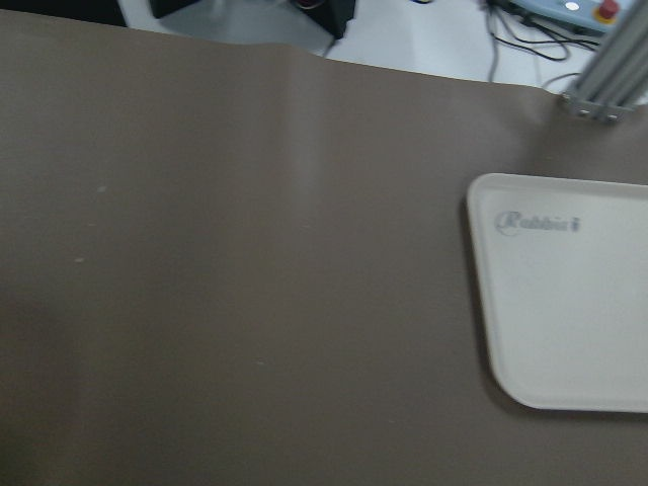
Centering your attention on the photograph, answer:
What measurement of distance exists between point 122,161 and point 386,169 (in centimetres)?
25.6

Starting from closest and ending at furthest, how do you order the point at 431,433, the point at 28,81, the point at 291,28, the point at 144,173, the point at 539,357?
the point at 431,433
the point at 539,357
the point at 144,173
the point at 28,81
the point at 291,28

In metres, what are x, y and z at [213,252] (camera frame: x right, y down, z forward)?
(-0.099, 0.006, 0.420)

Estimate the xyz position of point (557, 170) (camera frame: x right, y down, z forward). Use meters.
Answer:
(0.244, -0.079, 0.493)

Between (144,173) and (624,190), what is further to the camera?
(624,190)

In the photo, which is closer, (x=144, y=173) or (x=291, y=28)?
(x=144, y=173)

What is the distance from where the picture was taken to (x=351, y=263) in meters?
0.429

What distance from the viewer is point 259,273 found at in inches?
16.38

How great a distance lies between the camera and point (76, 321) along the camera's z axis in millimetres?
385

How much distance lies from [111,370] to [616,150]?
1.786ft

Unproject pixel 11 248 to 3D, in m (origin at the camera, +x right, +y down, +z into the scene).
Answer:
(-0.269, 0.002, 0.404)

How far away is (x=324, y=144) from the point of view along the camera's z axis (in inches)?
18.83

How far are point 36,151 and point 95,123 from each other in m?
0.059

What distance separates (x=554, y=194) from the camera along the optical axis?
1.570 ft

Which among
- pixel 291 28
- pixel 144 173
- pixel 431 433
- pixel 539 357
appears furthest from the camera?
pixel 291 28

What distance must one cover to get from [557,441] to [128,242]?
40.0cm

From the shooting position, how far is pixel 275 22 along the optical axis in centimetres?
68.2

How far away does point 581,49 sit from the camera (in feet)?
2.379

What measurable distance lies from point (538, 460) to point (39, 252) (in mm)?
449

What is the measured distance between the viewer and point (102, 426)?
1.166ft

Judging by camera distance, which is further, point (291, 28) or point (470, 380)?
point (291, 28)

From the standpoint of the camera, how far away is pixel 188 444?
0.356 meters

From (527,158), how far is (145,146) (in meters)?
0.389
